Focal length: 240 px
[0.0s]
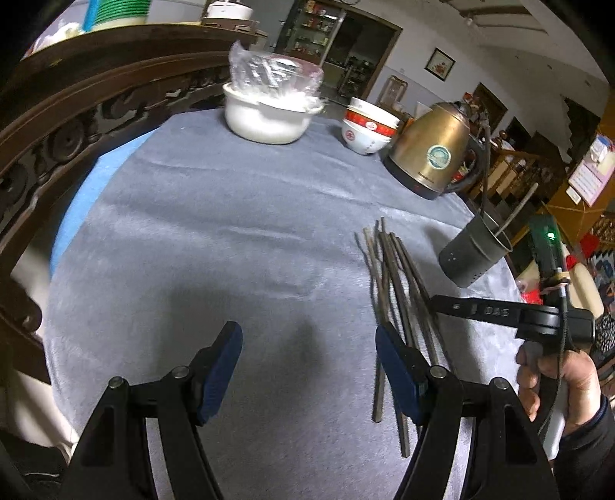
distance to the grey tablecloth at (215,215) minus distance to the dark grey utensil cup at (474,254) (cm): -3.6
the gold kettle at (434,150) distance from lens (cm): 37.9
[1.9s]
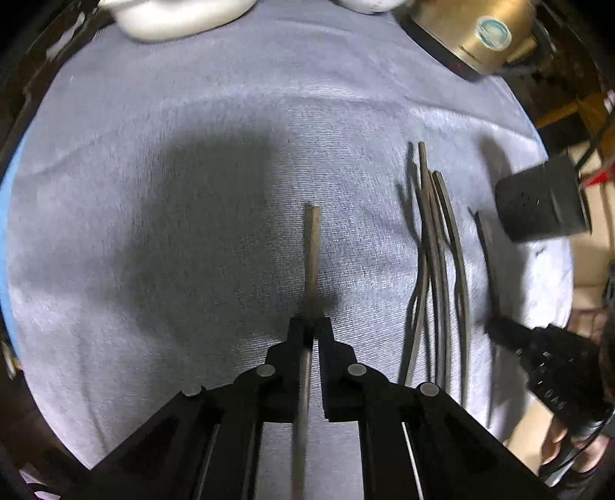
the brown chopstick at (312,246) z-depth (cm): 12.5
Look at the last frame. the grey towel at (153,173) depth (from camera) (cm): 10.8
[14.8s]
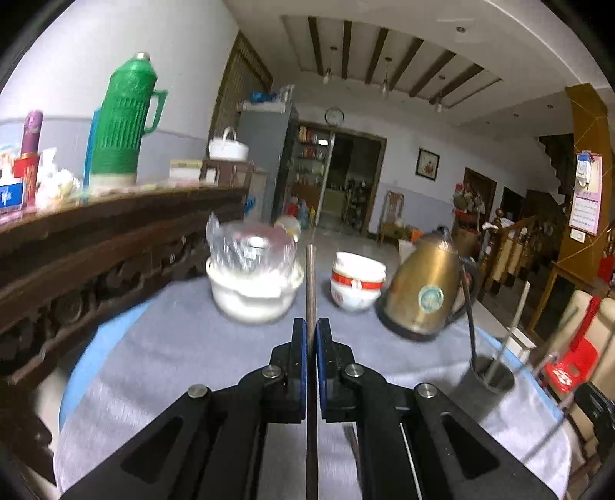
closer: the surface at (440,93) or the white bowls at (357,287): white bowls at (357,287)
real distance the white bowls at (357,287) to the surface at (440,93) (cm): 390.8
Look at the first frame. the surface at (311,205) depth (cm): 29.1
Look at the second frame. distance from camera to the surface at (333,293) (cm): 12.6
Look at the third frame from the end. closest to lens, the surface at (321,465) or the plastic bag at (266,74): surface at (321,465)
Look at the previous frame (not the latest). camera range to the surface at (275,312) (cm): 11.9
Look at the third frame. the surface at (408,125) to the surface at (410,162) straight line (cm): 77.0
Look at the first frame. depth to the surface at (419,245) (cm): 32.6
